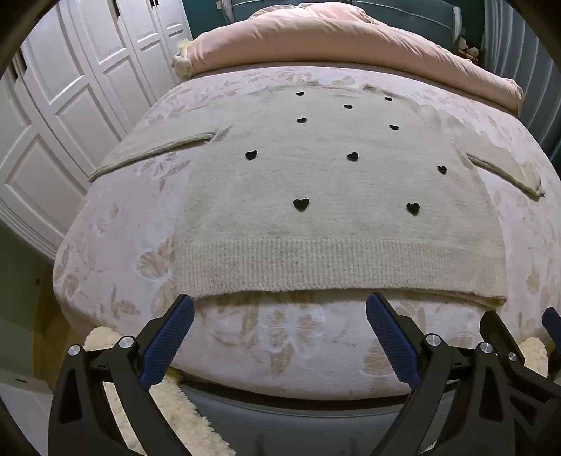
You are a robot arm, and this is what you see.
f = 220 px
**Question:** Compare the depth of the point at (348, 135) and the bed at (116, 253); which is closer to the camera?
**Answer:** Should be the bed at (116, 253).

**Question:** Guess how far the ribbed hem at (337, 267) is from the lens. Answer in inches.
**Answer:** 9 inches, roughly.

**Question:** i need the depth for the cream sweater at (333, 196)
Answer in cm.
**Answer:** It's roughly 28 centimetres from the lens.

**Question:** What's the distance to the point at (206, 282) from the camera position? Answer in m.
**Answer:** Approximately 0.23 metres.

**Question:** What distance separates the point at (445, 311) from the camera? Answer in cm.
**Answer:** I'd say 19 centimetres.

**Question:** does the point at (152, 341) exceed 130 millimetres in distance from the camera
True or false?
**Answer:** False

